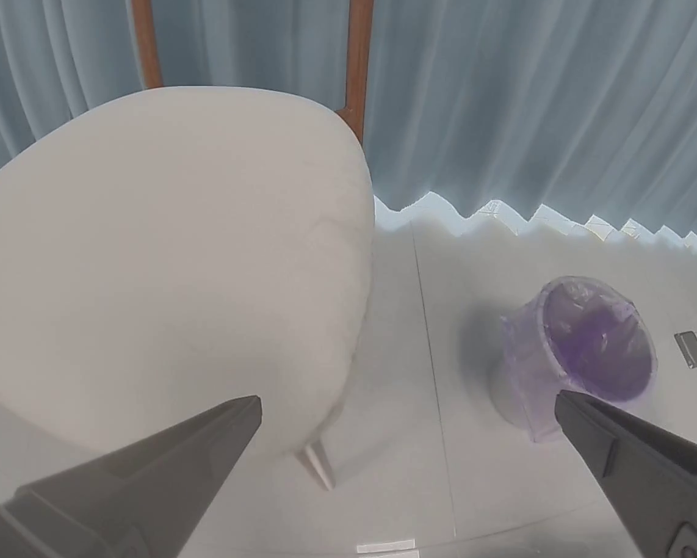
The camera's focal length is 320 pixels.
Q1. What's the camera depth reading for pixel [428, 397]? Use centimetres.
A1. 57.0 cm

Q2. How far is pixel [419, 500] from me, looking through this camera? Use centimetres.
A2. 46.3 cm

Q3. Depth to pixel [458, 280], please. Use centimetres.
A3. 73.8 cm

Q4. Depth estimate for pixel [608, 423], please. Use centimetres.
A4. 5.9 cm

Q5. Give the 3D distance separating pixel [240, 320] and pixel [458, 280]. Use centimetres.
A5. 66.1 cm

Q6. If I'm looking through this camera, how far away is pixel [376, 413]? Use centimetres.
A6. 55.3 cm

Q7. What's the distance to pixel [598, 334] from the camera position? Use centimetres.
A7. 45.6 cm

